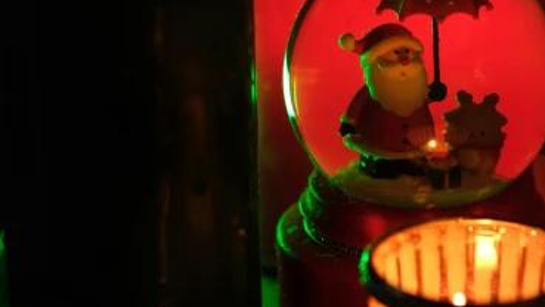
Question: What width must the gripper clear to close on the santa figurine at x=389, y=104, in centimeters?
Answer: 1.8 centimeters

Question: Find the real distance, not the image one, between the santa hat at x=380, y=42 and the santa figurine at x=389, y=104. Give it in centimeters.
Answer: 1.4 centimeters

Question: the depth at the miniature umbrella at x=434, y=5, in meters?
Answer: 0.503 meters

